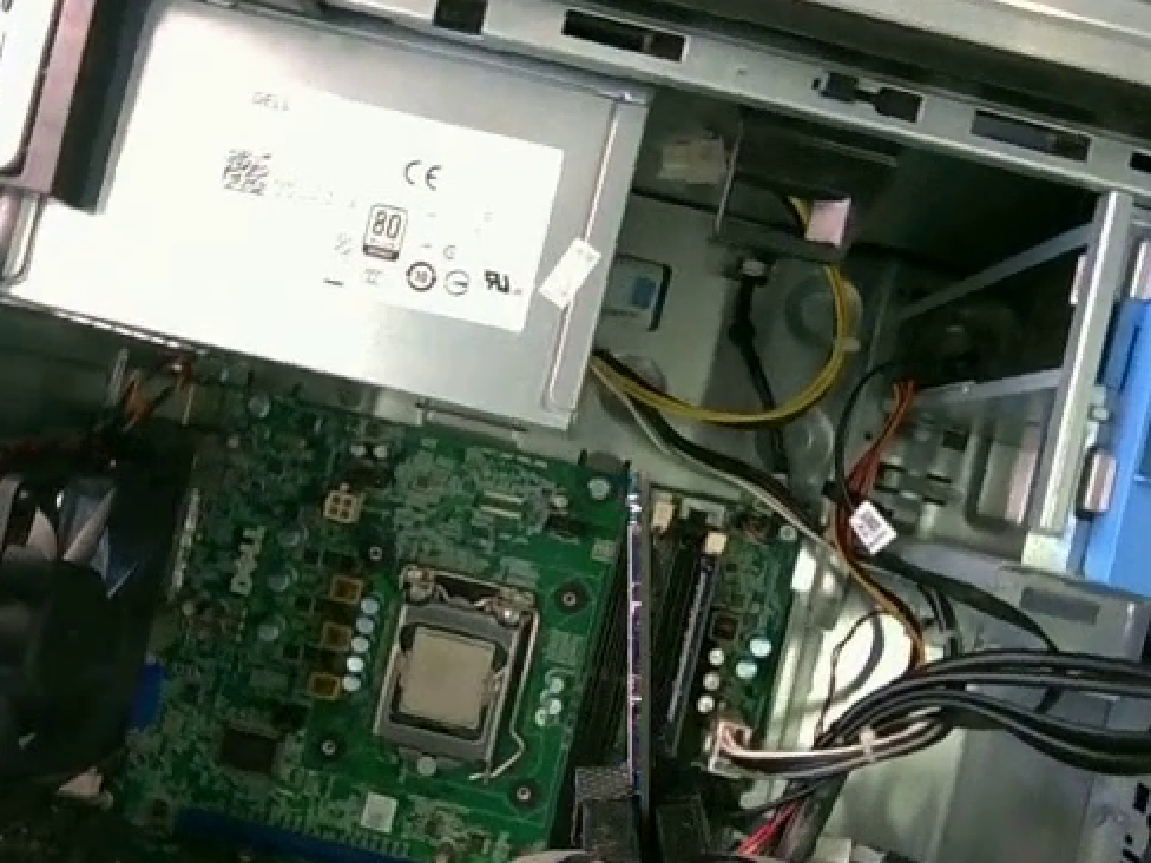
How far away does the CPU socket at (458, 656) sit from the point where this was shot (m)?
About 0.344 meters from the camera.
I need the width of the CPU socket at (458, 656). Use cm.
Close to 4.7 centimeters.
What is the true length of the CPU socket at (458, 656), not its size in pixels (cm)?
Approximately 6.6 centimeters.
